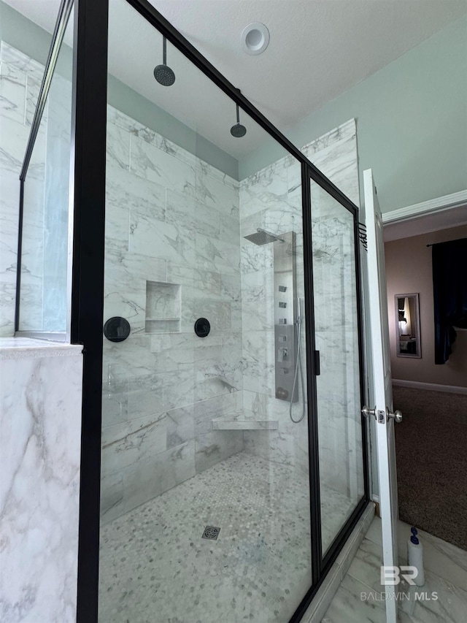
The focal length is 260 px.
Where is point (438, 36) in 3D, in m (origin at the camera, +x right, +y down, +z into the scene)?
(1.22, -1.64, 1.53)

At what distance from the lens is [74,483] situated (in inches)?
16.7

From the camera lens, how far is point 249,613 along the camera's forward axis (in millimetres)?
958

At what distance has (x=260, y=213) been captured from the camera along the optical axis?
1196 mm

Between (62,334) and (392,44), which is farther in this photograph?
(392,44)

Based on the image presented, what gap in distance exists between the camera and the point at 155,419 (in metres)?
0.85

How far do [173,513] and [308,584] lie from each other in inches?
29.4

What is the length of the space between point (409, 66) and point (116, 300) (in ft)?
7.52

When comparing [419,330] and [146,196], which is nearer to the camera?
[146,196]

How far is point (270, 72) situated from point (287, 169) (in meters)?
0.98

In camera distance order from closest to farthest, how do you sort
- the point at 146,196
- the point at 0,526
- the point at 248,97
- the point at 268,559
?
1. the point at 0,526
2. the point at 146,196
3. the point at 268,559
4. the point at 248,97

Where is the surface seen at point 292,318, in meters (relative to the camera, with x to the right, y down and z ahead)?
(0.30, 0.04, 1.31)

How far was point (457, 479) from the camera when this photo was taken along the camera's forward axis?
199 centimetres

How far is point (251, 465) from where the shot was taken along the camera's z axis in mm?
1130

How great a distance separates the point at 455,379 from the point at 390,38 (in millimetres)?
4796

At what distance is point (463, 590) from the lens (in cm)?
120

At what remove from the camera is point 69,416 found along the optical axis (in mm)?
426

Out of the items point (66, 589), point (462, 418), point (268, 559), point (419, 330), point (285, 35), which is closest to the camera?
point (66, 589)

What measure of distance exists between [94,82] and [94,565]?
37.2 inches

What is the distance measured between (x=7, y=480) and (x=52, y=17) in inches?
71.6

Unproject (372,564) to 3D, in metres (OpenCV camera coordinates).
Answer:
(0.72, 1.31, 1.33)

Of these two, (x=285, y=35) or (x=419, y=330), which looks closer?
(x=285, y=35)

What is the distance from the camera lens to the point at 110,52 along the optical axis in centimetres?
58
